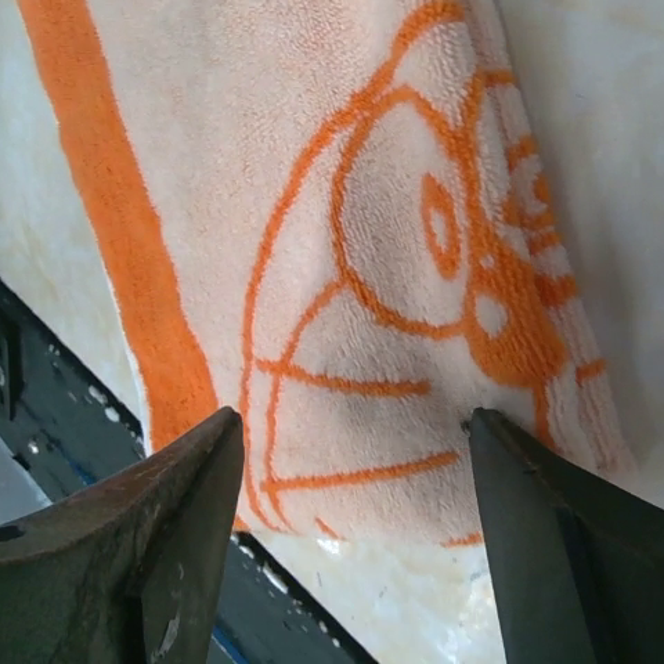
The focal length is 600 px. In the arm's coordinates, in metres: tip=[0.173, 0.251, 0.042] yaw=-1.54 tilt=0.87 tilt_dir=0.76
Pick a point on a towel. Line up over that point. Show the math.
Towel: at (300, 148)
Where the gripper would land: (398, 400)
Error right in the picture: about -0.033 m
Error up in the picture: about 0.065 m
Picture right, in the arm's axes = (cos(yaw), sin(yaw)) = (cos(-1.54), sin(-1.54)) = (0.031, -1.000)
Picture up, in the arm's axes = (-sin(yaw), cos(yaw)) = (1.000, 0.031)
Move = error right * picture right + error up * picture up = -0.033 * (0.031, -1.000) + 0.065 * (1.000, 0.031) = (0.064, 0.035) m
Target = tip + move = (0.173, 0.251) + (0.064, 0.035) = (0.237, 0.286) m
Length of the move = sqrt(0.064^2 + 0.035^2) = 0.073 m
Lined up before moving (within 0.02 m)? 0.073 >= 0.02, so no
